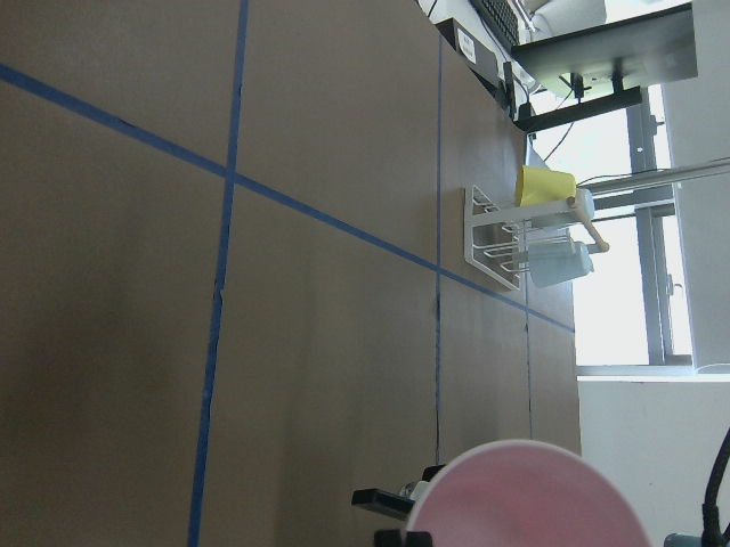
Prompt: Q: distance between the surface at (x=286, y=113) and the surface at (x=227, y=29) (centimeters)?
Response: 9.1 cm.

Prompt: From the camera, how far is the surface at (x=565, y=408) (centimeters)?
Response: 126.1 cm.

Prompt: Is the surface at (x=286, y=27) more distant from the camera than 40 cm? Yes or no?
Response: Yes.

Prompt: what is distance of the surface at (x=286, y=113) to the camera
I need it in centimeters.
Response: 52.4 cm.

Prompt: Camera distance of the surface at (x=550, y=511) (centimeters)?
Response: 26.2 cm.

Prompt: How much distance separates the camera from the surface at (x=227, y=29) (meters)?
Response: 0.469 m.

